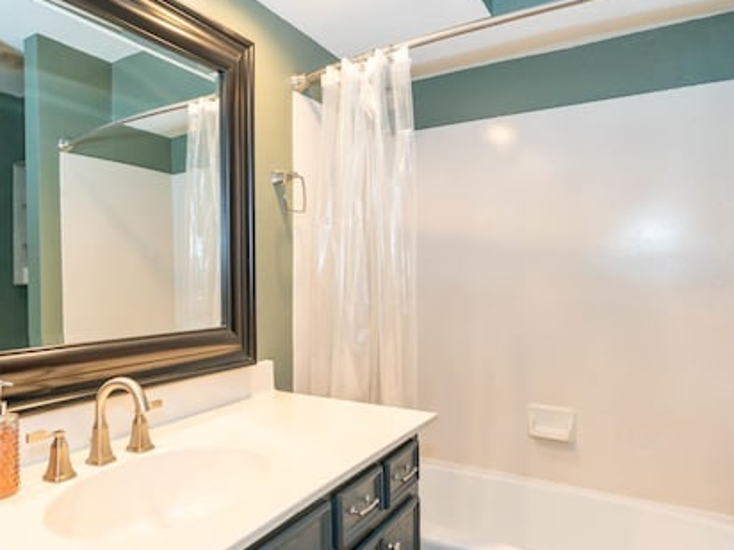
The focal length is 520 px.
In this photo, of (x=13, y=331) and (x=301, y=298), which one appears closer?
(x=13, y=331)

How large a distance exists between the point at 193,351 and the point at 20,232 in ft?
1.81

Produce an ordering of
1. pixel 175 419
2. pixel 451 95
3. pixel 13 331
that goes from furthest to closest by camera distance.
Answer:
1. pixel 451 95
2. pixel 175 419
3. pixel 13 331

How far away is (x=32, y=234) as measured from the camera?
1.08 meters

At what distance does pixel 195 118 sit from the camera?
1.54 m

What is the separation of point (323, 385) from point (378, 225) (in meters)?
0.61

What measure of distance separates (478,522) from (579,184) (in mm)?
1531

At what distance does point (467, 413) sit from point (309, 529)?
1620mm

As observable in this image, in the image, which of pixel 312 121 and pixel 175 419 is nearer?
pixel 175 419

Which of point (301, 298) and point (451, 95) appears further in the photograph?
point (451, 95)

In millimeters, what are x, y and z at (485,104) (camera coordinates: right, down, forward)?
(514, -768, 2468)

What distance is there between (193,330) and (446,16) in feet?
4.81

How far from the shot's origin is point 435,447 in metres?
2.54

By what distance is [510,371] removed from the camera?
242cm

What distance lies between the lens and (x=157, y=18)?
1.34 metres

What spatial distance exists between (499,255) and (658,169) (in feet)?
2.17

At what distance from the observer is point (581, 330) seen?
91.0 inches

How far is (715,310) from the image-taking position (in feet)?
6.97

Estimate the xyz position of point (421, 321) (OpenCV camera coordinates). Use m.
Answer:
(0.25, 0.23, 2.60)

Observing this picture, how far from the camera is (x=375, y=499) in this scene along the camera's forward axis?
1.22 meters

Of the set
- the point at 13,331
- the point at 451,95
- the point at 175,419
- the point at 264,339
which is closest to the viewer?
the point at 13,331

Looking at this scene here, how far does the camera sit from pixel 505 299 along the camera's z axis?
2.44m

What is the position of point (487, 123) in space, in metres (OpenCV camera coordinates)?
(0.52, -0.68, 2.47)
